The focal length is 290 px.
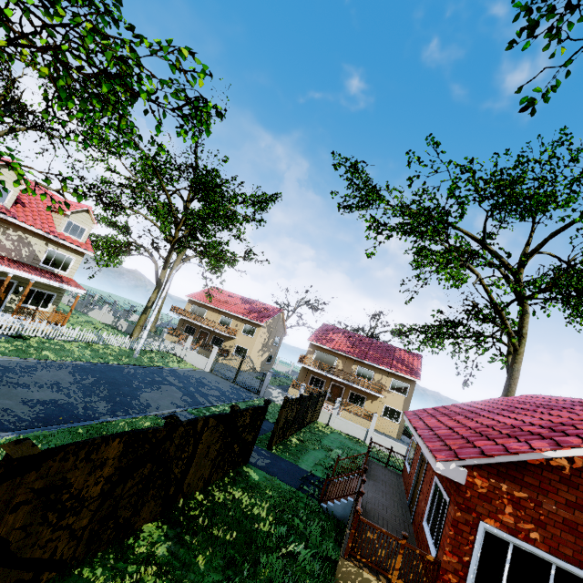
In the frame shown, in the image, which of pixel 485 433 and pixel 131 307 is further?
pixel 131 307

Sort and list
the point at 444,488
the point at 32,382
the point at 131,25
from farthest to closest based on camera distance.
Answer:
the point at 32,382 > the point at 444,488 > the point at 131,25

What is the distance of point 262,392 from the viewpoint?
26.8 metres

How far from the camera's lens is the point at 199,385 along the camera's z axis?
2217 cm

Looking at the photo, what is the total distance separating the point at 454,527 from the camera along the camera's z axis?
651 cm

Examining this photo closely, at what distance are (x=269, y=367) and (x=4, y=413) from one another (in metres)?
38.6

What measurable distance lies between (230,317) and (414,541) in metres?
35.2

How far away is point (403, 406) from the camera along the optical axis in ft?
106

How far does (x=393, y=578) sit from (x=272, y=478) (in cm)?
554

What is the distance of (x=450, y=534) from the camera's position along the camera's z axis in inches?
256

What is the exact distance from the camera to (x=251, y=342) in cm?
3953

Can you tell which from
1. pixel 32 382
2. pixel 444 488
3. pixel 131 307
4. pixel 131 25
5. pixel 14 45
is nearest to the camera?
pixel 131 25

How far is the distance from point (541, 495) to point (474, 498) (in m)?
1.33

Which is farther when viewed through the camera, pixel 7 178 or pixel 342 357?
pixel 342 357

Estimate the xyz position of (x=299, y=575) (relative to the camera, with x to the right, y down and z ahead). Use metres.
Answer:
(0.18, 6.77, 6.96)

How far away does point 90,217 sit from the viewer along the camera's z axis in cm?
2266

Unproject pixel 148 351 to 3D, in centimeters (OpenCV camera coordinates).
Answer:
(-1309, 544, 2659)

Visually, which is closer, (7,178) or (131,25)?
(131,25)

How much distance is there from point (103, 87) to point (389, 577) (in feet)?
33.8

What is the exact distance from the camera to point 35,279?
18797 millimetres

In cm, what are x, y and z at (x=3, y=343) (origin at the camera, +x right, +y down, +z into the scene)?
(-1481, 269, 1497)

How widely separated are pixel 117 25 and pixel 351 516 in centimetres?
1207

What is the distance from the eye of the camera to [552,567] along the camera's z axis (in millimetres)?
5914
